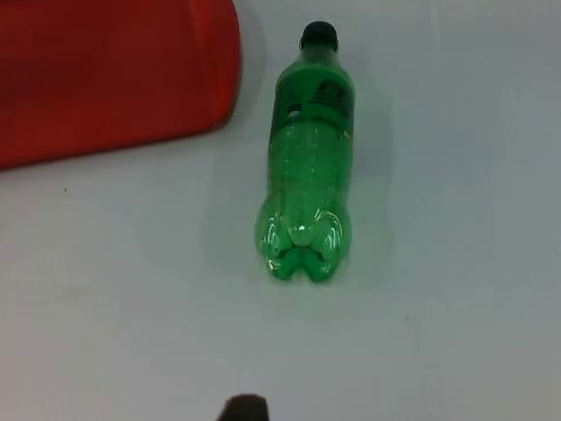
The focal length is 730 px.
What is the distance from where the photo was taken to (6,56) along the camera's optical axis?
0.68 m

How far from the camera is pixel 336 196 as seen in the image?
47.8 centimetres

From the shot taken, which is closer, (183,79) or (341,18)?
(183,79)

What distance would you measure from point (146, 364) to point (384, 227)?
0.613 feet

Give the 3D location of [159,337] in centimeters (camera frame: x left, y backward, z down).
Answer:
(7.7, -46.3, 8.1)

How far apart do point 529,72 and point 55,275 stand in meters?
0.41

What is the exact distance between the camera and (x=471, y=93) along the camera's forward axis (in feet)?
1.97

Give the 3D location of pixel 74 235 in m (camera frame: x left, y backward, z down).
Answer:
(0.147, -0.528, 0.018)

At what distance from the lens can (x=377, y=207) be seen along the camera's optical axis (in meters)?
0.52

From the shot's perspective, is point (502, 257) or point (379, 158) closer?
point (502, 257)

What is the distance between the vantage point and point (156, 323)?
0.47m

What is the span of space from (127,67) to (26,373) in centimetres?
30.3

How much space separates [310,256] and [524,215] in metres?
0.16

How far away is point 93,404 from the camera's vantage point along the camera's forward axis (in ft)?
1.43

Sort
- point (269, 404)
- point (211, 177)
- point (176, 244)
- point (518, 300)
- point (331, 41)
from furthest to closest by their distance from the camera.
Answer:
point (331, 41), point (211, 177), point (176, 244), point (518, 300), point (269, 404)

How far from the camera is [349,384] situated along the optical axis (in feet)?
1.41

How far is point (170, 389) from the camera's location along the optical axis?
43.7 centimetres

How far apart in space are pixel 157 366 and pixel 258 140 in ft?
0.69

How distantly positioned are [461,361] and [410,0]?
39.2 cm

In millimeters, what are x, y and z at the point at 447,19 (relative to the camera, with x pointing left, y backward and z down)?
(-153, -673, -174)

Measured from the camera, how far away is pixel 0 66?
0.67m

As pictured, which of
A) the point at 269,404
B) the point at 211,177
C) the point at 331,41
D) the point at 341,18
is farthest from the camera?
the point at 341,18

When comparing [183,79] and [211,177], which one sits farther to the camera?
[183,79]
